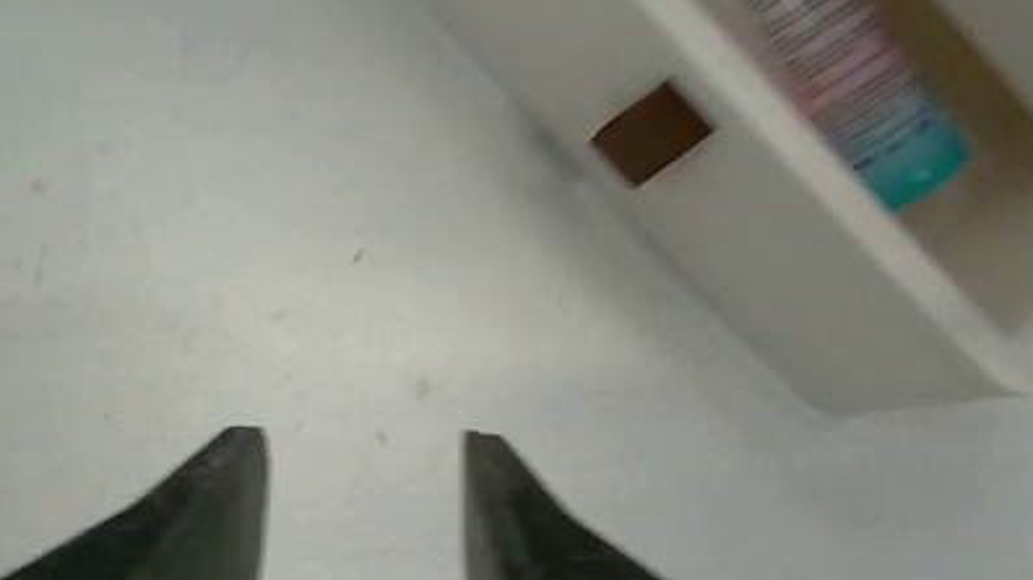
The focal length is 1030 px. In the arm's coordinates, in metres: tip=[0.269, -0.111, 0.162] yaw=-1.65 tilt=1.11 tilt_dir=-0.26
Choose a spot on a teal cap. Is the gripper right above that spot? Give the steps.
Teal cap: pixel (919, 165)
Spot straight below the gripper: (197, 491)
Error right in the image ≈ 0.214 m
Error up in the image ≈ 0.105 m
Image right, in the arm's axes = (cos(yaw), sin(yaw)) = (cos(-1.65), sin(-1.65)) = (-0.079, -0.997)
Image up, in the arm's axes = (-sin(yaw), cos(yaw)) = (0.997, -0.079)
Move = error right × image right + error up × image up = 0.214 × (-0.079, -0.997) + 0.105 × (0.997, -0.079) = (0.088, -0.222) m
Goal = tip + move = (0.269, -0.111) + (0.088, -0.222) = (0.357, -0.333) m
Distance to move = √(0.088² + (-0.222)²) = 0.239 m
Lined up (within 0.02 m)? 0.239 ≥ 0.02, so no
